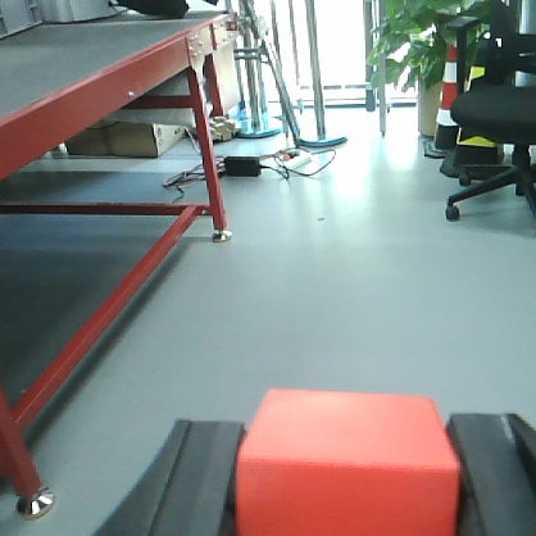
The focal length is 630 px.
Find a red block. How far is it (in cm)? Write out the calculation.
Pixel: (348, 475)
Opposite edges: (236, 502), (457, 502)
Size in the image = 457 - 236 = 221 px
Real size ≈ 3.1 cm
Depth = focal length * real size / size in the image = 630 * 3.1 / 221 = 8.8 cm
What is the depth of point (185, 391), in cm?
172.1
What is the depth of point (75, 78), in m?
1.598
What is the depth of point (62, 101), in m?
1.449
